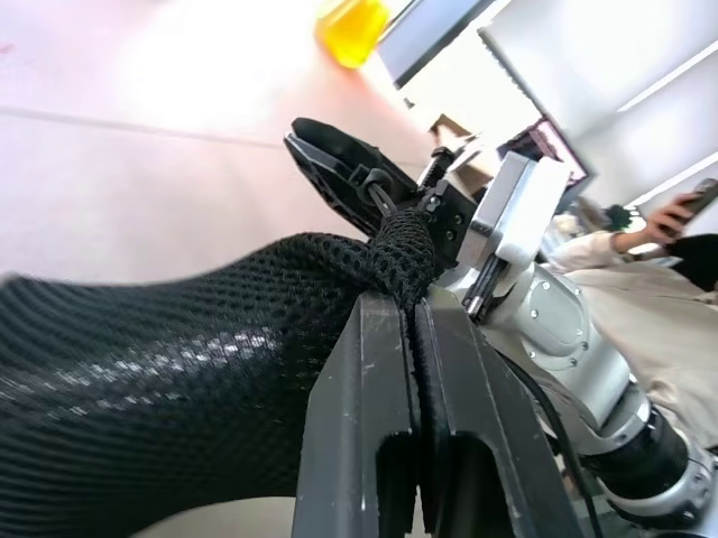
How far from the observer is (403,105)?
0.798 meters

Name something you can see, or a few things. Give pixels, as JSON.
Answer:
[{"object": "person", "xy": [663, 224]}]

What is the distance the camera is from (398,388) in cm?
6.3

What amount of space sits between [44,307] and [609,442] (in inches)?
11.64

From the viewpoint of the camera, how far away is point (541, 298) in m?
0.232

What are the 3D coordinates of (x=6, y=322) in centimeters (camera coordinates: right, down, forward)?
(-9.7, 1.4, 12.0)

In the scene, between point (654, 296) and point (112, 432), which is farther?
point (654, 296)

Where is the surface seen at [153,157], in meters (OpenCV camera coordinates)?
(-0.129, -0.071, 0.274)

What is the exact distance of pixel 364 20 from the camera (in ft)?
2.026

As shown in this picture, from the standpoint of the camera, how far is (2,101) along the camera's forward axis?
0.706 feet

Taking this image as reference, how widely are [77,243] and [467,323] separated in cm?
20.0

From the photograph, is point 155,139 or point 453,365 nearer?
point 453,365

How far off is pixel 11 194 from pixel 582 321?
11.60 inches

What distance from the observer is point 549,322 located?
0.775 ft

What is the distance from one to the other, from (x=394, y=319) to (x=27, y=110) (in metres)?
0.246

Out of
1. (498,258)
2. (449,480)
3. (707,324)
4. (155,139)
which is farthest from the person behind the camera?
(707,324)

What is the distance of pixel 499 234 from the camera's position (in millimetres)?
171

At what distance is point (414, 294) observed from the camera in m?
0.085
